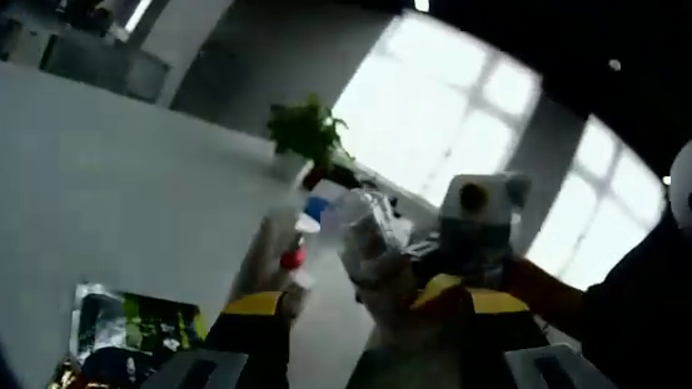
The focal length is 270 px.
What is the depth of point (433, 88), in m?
2.298
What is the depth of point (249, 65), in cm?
251.0
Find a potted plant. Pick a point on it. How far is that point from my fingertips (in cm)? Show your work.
Where the fingertips would meet: at (360, 281), depth ≈ 12.4 cm
Potted plant: at (303, 130), depth ≈ 103.4 cm
Ahead = object depth − fingertip depth = 103.4 − 12.4 = 91.0 cm
Right of the fingertips ≈ -24.8 cm
Down from the fingertips ≈ -24.6 cm
Total distance = √(ahead² + right² + down²) = √(91.0² + (-24.8)² + (-24.6)²) = 97.5 cm
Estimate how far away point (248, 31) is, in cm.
251.1
